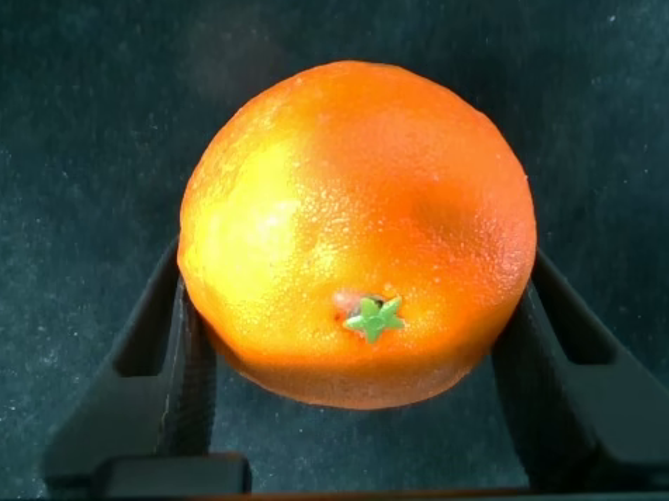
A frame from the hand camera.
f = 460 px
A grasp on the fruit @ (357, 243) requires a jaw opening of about 6.5cm.
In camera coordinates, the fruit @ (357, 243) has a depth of 7.3cm.
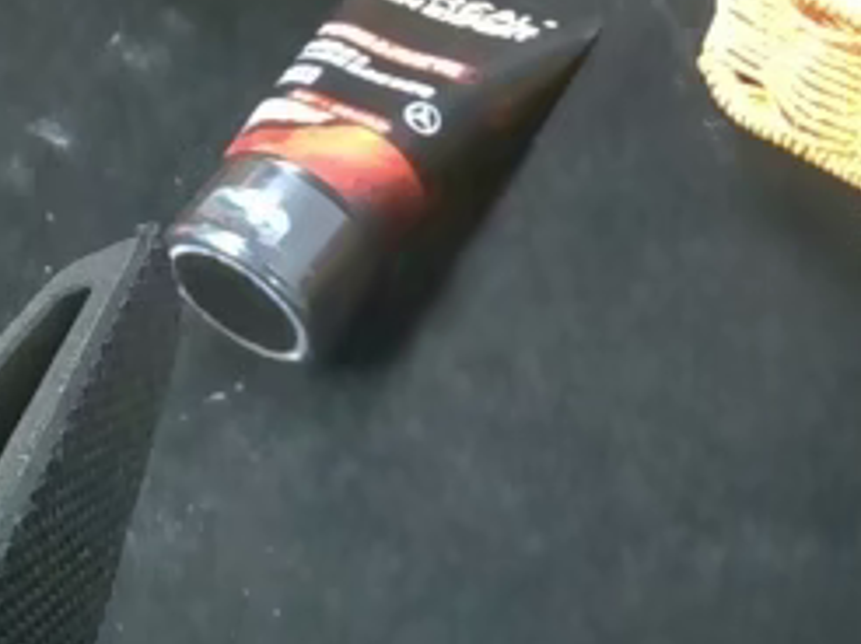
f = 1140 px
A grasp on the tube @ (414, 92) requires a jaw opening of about 5.3cm.
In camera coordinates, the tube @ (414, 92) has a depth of 29.4cm.
